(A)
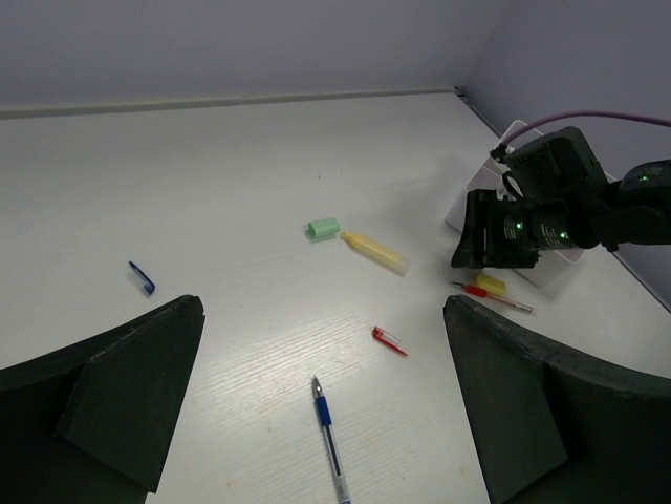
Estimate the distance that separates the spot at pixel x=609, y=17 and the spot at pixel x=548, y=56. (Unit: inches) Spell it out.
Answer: five inches
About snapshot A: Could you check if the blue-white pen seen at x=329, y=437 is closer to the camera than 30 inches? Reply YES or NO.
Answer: YES
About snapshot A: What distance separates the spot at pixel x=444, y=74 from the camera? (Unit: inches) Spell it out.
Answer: thirty-seven inches
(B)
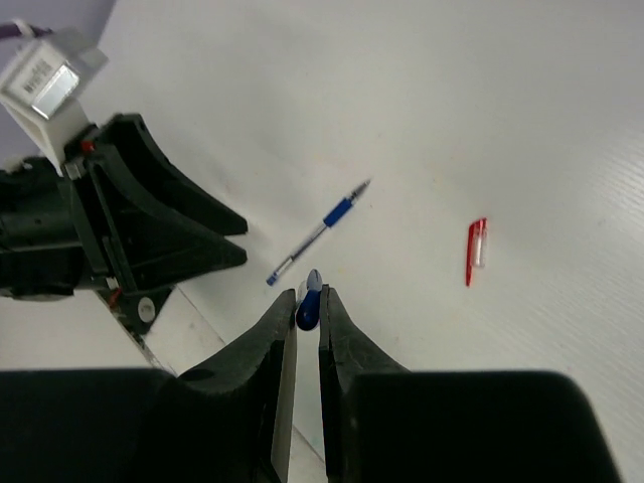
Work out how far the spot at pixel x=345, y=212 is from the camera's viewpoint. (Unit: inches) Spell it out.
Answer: fourteen inches
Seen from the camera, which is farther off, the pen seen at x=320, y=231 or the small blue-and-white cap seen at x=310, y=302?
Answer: the pen
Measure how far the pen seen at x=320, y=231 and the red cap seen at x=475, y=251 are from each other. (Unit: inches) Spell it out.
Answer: five inches
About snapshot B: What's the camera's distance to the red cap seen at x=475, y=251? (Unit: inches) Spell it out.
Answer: eleven inches
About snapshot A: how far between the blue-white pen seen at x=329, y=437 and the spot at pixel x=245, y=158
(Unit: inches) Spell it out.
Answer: sixteen inches
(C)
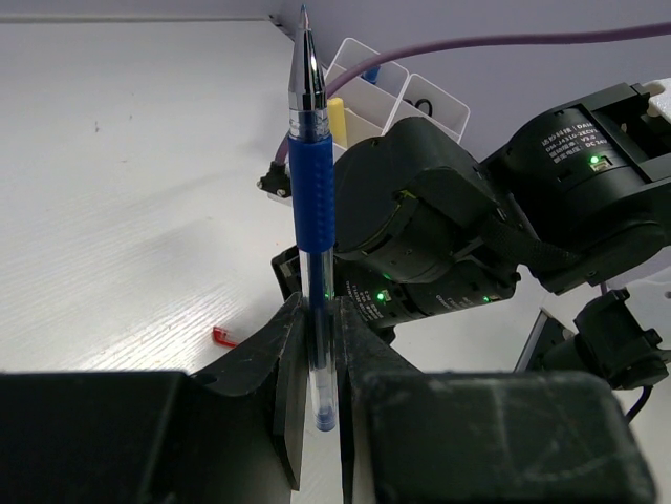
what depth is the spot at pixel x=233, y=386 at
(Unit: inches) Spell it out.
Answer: three inches
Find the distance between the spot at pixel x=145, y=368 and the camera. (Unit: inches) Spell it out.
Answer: twelve inches
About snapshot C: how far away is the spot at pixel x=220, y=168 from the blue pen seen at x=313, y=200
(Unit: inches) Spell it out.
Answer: sixteen inches
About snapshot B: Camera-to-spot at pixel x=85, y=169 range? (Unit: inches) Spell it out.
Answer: nine inches
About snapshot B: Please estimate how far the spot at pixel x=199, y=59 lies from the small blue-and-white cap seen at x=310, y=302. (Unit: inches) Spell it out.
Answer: seventeen inches
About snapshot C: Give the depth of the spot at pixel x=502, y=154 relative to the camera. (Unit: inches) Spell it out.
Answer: nine inches
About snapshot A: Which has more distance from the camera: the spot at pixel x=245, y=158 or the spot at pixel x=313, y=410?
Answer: the spot at pixel x=245, y=158
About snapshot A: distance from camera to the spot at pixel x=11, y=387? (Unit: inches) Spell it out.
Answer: three inches
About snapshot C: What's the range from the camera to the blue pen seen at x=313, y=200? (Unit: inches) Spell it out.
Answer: four inches
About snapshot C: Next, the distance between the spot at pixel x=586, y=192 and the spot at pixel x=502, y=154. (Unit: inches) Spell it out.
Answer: two inches
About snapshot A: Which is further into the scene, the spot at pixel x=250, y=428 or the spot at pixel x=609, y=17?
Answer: the spot at pixel x=609, y=17
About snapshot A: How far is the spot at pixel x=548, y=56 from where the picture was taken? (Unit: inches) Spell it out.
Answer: thirty-two inches
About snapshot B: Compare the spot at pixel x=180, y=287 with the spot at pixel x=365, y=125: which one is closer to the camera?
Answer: the spot at pixel x=365, y=125
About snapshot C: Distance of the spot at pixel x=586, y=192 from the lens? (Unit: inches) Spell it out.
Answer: seven inches
